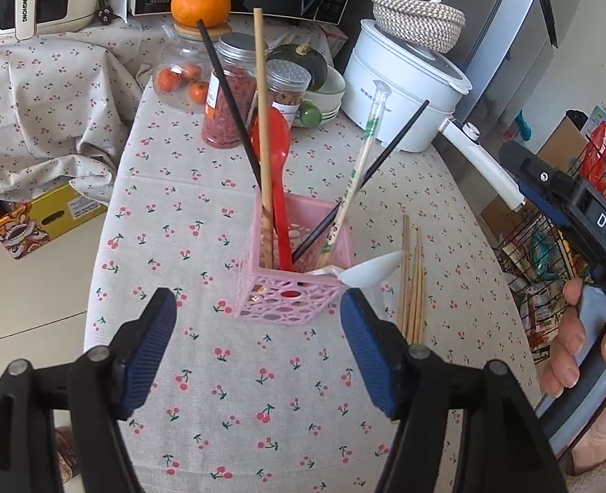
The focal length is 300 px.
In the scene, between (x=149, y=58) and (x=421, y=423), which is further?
(x=149, y=58)

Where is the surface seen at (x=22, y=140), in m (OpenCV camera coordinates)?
(-0.462, -0.168, 0.304)

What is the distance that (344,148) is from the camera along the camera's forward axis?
462 mm

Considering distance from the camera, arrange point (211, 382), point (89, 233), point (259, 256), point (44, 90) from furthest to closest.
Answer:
point (89, 233) → point (44, 90) → point (211, 382) → point (259, 256)

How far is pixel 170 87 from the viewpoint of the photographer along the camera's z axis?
1.179 ft

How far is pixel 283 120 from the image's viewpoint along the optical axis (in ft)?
0.621

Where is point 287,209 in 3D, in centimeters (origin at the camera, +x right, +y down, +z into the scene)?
(-1.3, -3.0, 24.0)

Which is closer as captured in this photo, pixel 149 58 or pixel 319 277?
pixel 319 277

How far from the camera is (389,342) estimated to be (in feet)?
0.285

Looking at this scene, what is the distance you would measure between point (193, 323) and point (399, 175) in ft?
1.310

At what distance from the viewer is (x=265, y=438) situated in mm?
213

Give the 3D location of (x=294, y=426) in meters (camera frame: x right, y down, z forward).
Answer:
(-0.001, 0.158, 0.227)

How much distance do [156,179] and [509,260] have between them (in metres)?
0.717

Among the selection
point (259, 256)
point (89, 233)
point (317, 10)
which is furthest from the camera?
point (89, 233)

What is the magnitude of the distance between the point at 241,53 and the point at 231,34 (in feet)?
0.130

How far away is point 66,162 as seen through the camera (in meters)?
0.403

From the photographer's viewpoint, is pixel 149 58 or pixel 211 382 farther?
pixel 149 58

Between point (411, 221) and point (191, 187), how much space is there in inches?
12.31

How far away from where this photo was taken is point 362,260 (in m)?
0.354

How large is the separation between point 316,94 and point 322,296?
296 mm

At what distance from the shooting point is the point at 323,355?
0.896 feet

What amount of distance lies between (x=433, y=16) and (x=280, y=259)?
43.9 centimetres

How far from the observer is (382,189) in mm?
441
